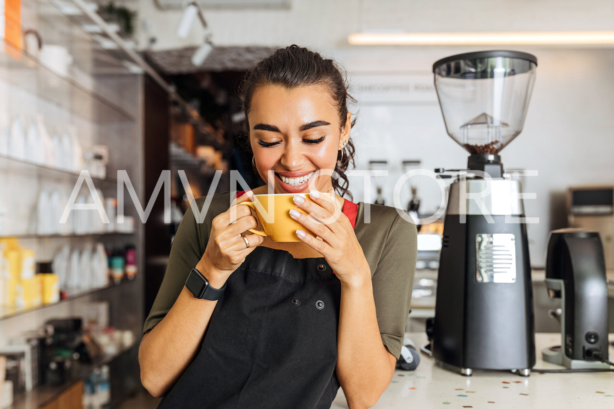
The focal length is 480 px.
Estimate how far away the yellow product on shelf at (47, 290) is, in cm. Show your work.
Edges: (47, 273), (47, 304)
True span ≈ 15.4 cm
Apparent span = 304 − 273 = 31 px
Depth = focal length × true span ÷ apparent span = 480 × 15.4 ÷ 31 = 238.5 cm
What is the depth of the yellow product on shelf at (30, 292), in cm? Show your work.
Edges: (28, 278), (28, 308)
True span ≈ 13.9 cm
Apparent span = 308 − 278 = 30 px
Depth = focal length × true span ÷ apparent span = 480 × 13.9 ÷ 30 = 222.4 cm
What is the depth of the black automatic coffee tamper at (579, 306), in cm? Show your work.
Edges: (576, 228), (576, 368)
True span ≈ 32.9 cm
Apparent span = 368 − 228 = 140 px
Depth = focal length × true span ÷ apparent span = 480 × 32.9 ÷ 140 = 112.8 cm
